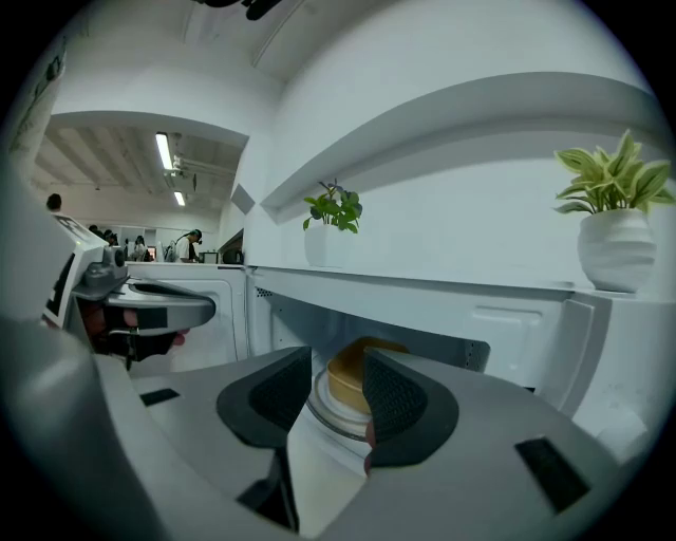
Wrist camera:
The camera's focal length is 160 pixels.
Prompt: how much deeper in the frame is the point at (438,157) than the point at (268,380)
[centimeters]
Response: Looks like 33.1 centimeters.

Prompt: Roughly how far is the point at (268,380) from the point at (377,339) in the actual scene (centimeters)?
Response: approx 31.5 centimeters

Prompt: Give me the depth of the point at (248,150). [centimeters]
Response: Roughly 104.8 centimeters.

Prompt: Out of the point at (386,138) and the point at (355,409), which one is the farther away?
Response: The point at (386,138).

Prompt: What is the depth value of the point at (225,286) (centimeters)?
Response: It's 20.9 centimeters away.

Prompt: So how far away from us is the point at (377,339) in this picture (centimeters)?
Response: Approximately 33.2 centimeters.

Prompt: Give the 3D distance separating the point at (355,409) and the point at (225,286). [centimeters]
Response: Somewhere around 26.9 centimeters.

